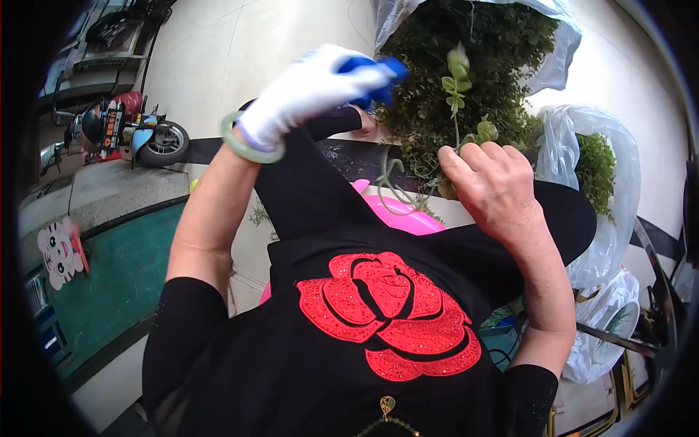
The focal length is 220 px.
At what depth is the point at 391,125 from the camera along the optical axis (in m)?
0.65

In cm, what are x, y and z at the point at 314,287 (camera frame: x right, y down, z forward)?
(-4.6, 7.1, 20.5)

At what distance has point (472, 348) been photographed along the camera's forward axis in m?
0.17

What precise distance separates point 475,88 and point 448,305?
52.3cm

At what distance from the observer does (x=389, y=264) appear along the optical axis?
273mm

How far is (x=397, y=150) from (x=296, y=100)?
1.957ft

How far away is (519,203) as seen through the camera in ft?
0.57

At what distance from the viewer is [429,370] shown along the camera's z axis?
0.523 feet

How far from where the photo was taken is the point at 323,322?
171 millimetres

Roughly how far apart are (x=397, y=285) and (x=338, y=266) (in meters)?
0.08

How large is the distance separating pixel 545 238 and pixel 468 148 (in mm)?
132

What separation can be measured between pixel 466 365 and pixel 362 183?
0.66m

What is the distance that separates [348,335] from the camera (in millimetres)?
165

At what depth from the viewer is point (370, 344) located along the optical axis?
171 mm

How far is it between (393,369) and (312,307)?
0.09 m

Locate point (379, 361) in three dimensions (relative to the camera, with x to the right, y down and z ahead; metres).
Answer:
(0.015, 0.126, 0.160)

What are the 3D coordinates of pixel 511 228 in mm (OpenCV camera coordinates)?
(149, 14, 186)

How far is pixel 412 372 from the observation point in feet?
0.53
